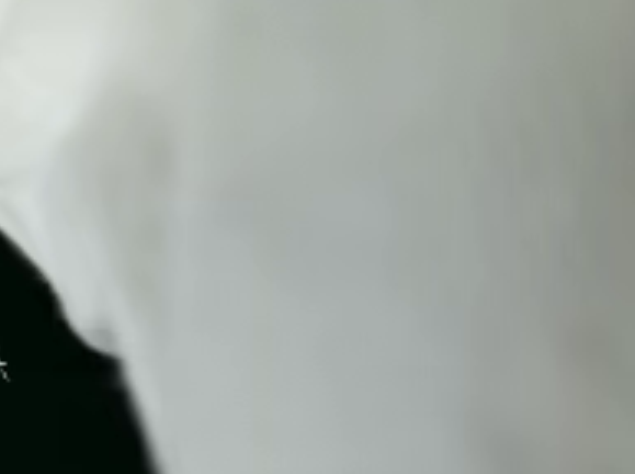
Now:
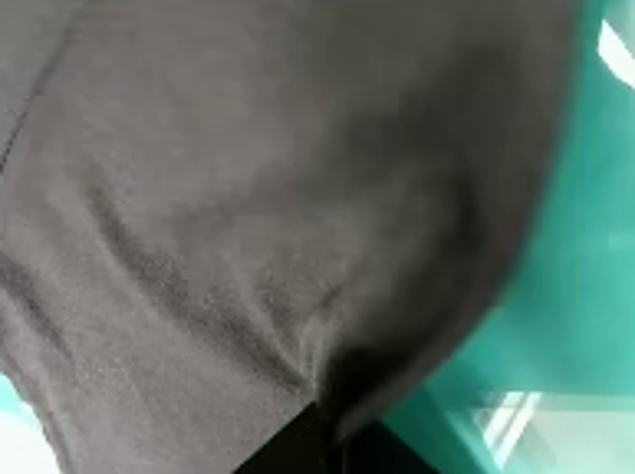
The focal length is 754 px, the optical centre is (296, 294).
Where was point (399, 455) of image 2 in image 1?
on the gripper
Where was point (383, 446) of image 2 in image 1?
on the gripper
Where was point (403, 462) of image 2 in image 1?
on the gripper
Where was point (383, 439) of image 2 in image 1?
on the gripper
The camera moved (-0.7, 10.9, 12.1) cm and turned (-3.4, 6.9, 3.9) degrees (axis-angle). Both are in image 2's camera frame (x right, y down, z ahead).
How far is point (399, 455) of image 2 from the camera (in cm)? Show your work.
Match in image 1: it moves with the camera, so can't triangulate
Depth by eye: about 13.0 cm
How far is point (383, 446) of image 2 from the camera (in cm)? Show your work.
Match in image 1: it moves with the camera, so can't triangulate
Depth by eye: about 13.5 cm
